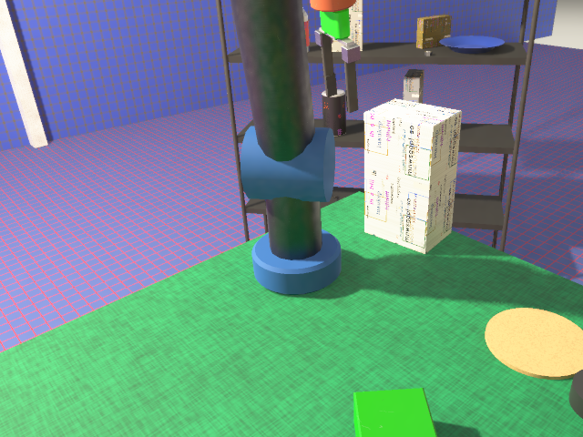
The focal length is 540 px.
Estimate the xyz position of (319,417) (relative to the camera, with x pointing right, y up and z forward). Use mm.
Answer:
(24, -169, 461)

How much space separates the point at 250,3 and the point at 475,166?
2.209 m

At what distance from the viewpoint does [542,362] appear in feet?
1.608

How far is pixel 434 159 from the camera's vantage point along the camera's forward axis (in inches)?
24.15

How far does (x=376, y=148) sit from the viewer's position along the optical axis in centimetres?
65.6

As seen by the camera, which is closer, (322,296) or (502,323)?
(502,323)

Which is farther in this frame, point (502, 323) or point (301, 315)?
point (301, 315)

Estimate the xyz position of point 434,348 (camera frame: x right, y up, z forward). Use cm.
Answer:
(13.9, -12.6, 52.3)

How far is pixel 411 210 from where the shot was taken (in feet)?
2.155

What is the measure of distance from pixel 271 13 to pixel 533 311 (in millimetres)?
391

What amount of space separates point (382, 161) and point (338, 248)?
0.399 ft

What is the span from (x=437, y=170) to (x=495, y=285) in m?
0.146

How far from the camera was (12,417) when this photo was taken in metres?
0.488

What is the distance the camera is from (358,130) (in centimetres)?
158.1

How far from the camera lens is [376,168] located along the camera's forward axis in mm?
668

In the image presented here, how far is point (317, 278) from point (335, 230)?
0.468 feet

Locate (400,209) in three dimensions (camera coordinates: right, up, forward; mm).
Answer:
(135, 11, 668)

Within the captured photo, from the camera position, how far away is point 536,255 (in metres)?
1.801

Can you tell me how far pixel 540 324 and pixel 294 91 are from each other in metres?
0.335

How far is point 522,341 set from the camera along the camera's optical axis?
51.6 cm
